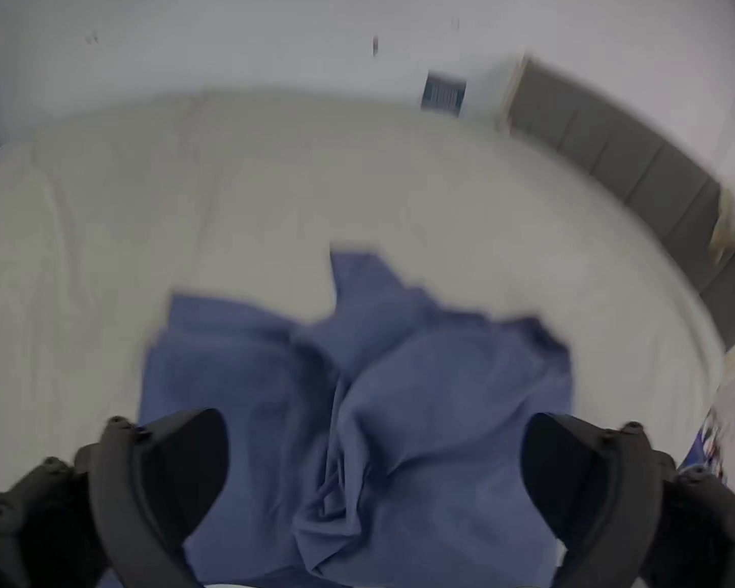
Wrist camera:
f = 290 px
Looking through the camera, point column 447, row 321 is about 11 inches away.
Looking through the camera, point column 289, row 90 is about 30 inches away.
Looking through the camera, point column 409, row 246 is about 14 inches away.
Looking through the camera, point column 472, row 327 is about 11 inches away.
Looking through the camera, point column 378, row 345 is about 10 inches away.
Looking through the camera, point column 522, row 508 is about 7 inches away.
